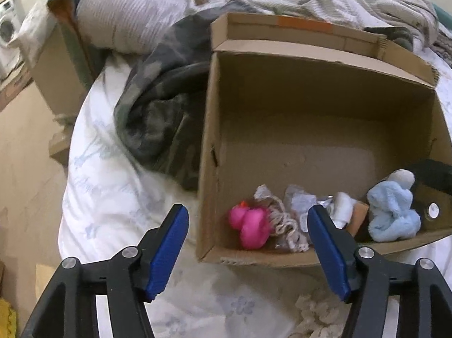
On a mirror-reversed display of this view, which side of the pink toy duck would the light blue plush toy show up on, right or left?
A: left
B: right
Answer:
A
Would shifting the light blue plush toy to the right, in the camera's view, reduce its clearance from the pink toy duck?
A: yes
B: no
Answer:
B
